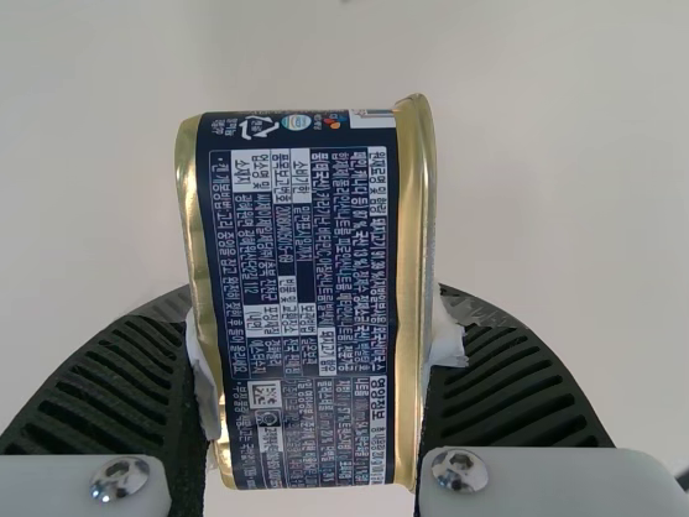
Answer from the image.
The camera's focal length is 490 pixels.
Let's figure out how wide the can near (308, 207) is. The can near (308, 207): about 45 millimetres.
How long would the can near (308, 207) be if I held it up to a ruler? I'd say 76 millimetres.
